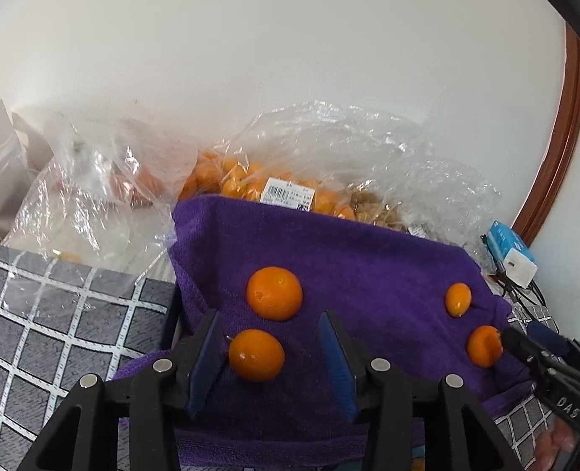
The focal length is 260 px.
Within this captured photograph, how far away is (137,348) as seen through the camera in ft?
0.425

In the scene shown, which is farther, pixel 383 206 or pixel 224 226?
pixel 383 206

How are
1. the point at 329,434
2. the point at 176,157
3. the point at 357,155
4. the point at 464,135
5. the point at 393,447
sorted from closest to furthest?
1. the point at 393,447
2. the point at 329,434
3. the point at 176,157
4. the point at 357,155
5. the point at 464,135

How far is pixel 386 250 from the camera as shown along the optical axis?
0.893 feet

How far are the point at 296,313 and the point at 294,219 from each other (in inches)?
3.71

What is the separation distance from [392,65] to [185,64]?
0.301 meters

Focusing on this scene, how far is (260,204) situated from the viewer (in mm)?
243

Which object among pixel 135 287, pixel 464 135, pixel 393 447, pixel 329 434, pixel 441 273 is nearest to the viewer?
pixel 393 447

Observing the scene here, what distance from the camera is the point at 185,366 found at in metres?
0.070

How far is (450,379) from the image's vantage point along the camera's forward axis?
6.4 cm

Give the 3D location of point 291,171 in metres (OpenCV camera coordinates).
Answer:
(0.002, -0.079, 0.313)

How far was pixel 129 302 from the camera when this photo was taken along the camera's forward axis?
0.502ft

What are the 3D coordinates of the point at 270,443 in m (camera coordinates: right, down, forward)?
(-0.007, 0.091, 0.087)

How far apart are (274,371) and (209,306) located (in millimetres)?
64

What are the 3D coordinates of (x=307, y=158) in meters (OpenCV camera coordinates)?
(0.024, -0.098, 0.322)

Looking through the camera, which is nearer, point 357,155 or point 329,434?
point 329,434

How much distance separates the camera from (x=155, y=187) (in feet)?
0.714

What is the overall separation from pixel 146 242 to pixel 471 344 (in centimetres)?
30.7

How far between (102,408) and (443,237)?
411 millimetres

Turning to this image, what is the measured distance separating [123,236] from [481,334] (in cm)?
33.3

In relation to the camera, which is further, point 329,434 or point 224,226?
point 224,226

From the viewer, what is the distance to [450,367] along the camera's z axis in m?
0.177

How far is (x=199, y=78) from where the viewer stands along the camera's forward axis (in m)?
0.299
